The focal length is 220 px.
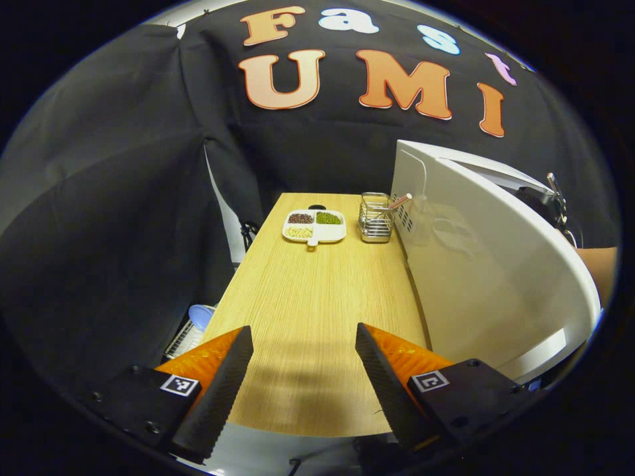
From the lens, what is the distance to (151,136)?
40.9 cm

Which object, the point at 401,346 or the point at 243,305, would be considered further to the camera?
the point at 243,305

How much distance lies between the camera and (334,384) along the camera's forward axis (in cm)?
21.7

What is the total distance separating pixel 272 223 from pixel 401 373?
1.856 ft

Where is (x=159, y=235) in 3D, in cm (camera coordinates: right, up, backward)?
(-51.6, 1.2, -55.2)

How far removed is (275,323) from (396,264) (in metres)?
0.289

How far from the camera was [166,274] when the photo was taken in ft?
1.983

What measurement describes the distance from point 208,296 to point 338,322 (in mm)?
854

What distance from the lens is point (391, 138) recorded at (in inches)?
26.68

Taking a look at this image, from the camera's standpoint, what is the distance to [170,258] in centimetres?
62.5

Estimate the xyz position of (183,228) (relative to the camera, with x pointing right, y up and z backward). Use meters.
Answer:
(-0.504, 0.044, -0.685)

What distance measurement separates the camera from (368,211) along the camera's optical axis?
498mm

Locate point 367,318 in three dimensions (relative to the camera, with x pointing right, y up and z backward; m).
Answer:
(0.085, -0.150, -0.319)

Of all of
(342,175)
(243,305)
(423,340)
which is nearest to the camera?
(423,340)

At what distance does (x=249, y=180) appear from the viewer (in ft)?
2.967

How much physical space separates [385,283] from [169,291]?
2.397 feet

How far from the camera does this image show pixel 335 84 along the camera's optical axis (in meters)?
0.552

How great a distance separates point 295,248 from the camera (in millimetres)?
493

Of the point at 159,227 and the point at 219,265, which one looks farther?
the point at 219,265

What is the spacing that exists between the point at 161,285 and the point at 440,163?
86.5cm

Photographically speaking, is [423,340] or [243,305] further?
[243,305]

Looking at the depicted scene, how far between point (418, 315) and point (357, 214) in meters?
0.412

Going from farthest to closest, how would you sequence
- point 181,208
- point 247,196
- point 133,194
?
point 247,196 > point 181,208 > point 133,194
